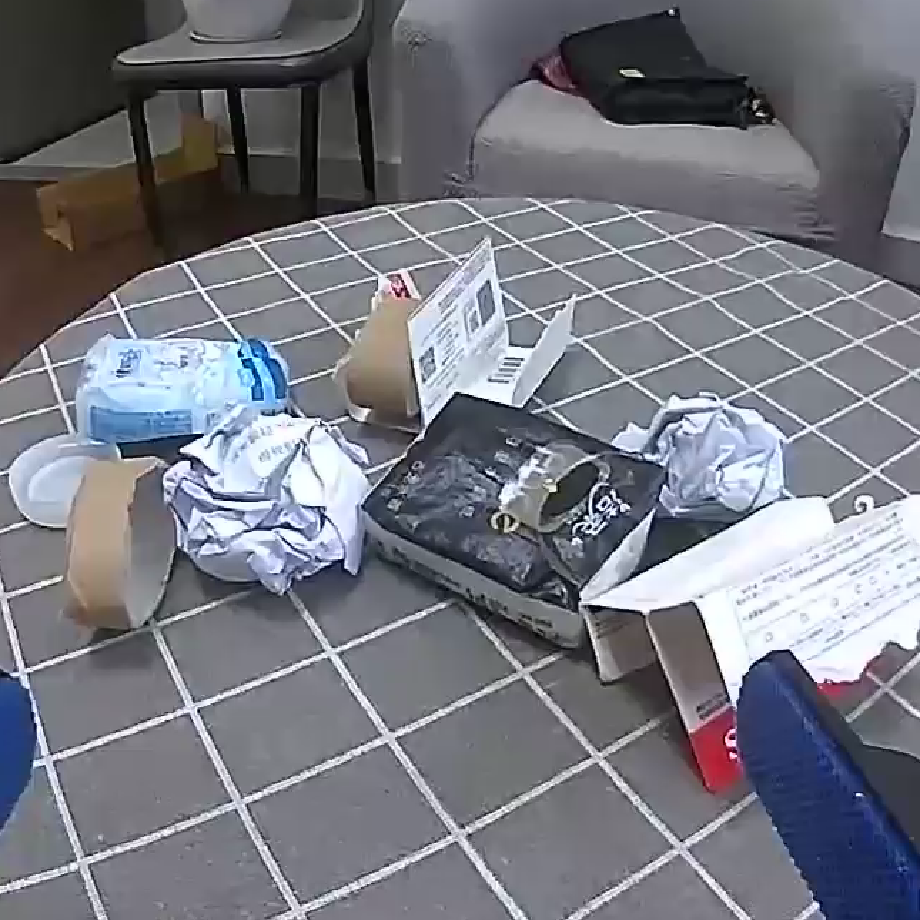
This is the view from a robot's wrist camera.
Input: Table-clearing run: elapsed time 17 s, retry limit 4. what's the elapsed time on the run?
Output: 17 s
Input: will need to grip the crumpled paper ball at column 267, row 499, how wide is it
No need to be exact.
Output: Just about 0.06 m.
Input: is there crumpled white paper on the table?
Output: Yes, there is.
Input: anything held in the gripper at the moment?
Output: No, it isn't holding anything.
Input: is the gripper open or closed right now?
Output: The gripper is open.
